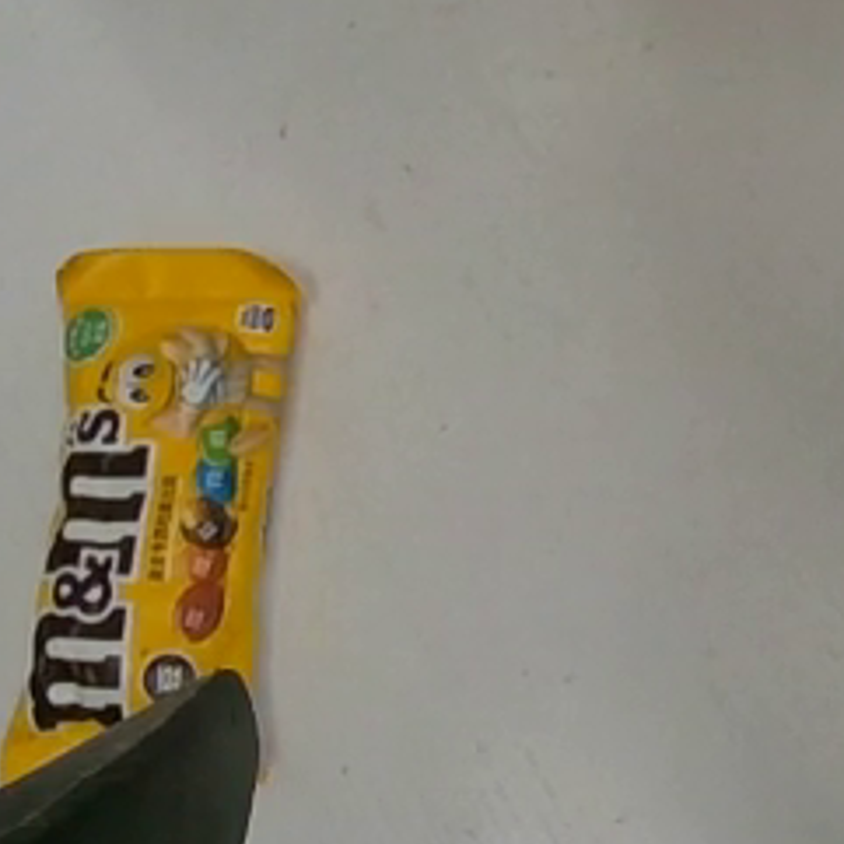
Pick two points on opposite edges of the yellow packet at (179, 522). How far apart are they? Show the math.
True size ~ 4.9 cm
Endpoints: (60, 507), (265, 533)
Size in the image = sqrt((265 - 60)**2 + (533 - 507)**2) = 207 px
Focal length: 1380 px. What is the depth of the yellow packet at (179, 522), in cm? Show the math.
Depth = focal length * true size / size in the image = 1380 * 4.9 / 207 = 32.7 cm
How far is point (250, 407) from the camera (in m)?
0.336
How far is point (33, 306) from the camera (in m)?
0.367
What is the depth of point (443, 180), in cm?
35.1
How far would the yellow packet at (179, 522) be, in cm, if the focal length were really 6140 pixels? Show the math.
Depth = focal length * true size / size in the image = 6140 * 4.9 / 207 = 145.3 cm
